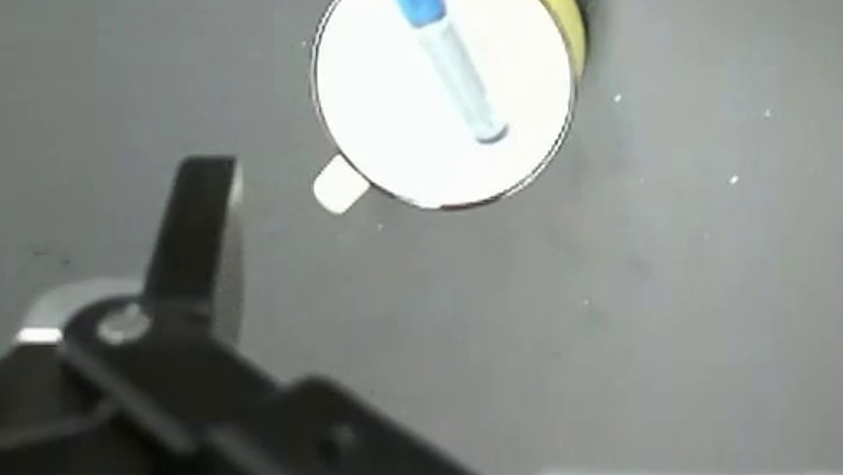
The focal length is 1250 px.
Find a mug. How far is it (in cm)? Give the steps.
Pixel: (377, 110)
Endpoints: (311, 77), (582, 73)
Size in the image = sqrt((582 - 311)**2 + (77 - 73)**2) = 271 px
True size ~ 9.9 cm
Depth = focal length * true size / size in the image = 1250 * 9.9 / 271 = 45.7 cm
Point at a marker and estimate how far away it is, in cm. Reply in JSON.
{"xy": [434, 29], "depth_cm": 45.0}
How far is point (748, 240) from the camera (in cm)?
51.6
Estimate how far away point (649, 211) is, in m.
0.526
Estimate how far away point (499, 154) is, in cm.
45.1
